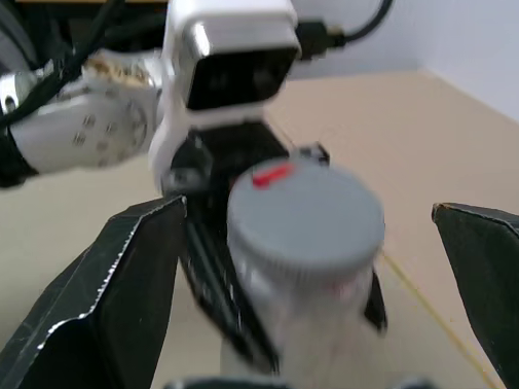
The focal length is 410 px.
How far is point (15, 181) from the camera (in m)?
0.226
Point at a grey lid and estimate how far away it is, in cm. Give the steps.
Pixel: (311, 224)
Endpoints: (228, 220), (383, 220)
Size in the image = 383 - 228 = 155 px
Actual size ≈ 4.7 cm
Distance = focal length × actual size / size in the image = 410 × 4.7 / 155 = 12.4 cm
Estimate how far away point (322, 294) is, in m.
0.113
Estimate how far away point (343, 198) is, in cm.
12.9
